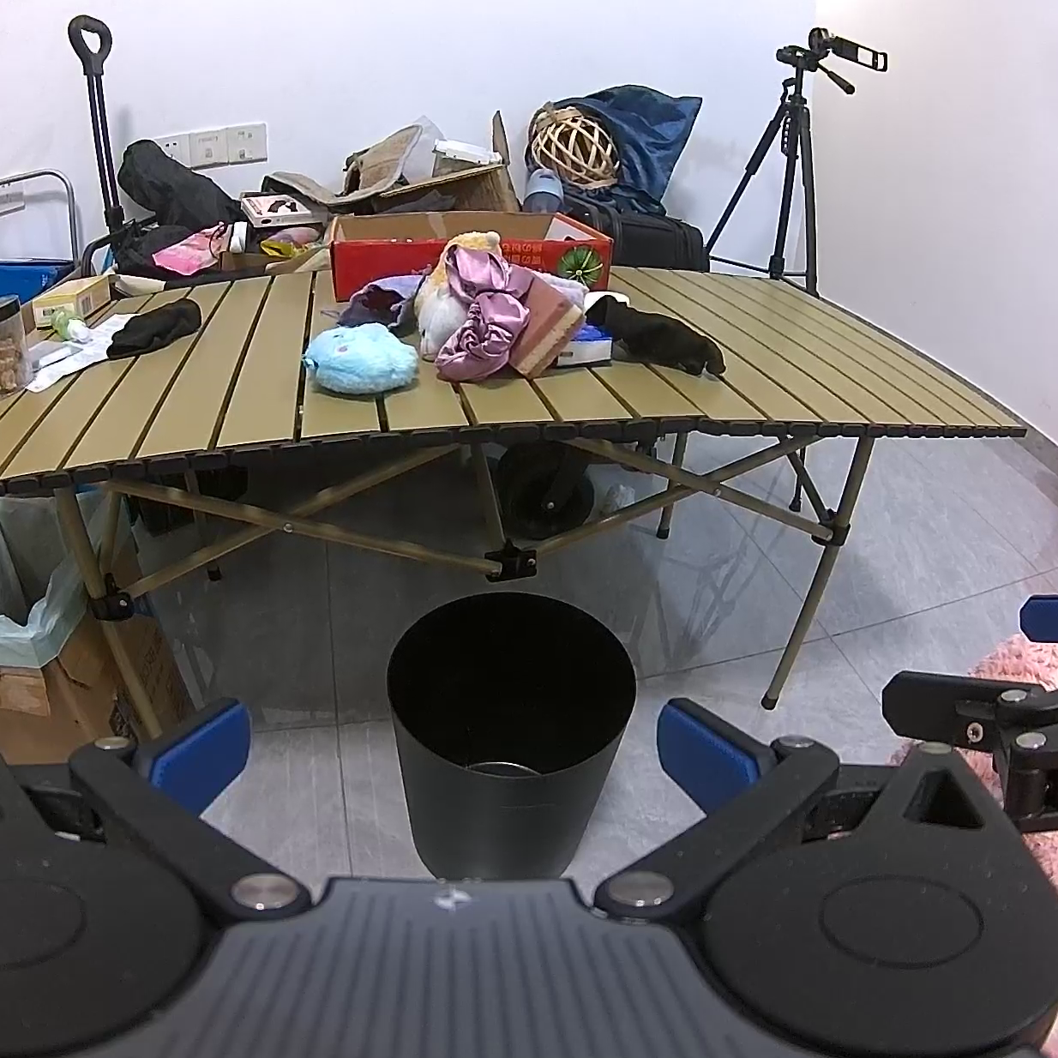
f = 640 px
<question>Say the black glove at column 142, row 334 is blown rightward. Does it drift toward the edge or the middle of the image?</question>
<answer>the middle</answer>
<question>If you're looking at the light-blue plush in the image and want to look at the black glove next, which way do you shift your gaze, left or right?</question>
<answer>left</answer>
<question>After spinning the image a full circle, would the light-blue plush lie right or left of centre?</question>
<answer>left</answer>
